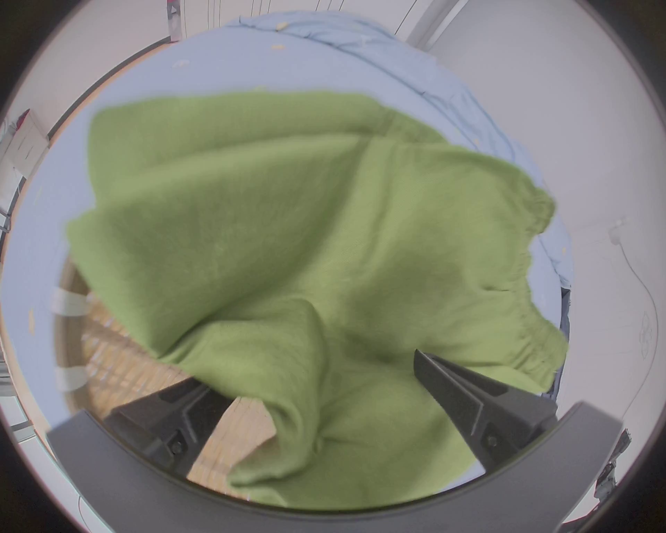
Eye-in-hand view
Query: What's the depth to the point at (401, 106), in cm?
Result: 25.2 centimeters
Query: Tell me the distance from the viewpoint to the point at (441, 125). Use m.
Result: 0.285 meters
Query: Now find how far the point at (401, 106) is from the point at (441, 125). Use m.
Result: 0.111 meters
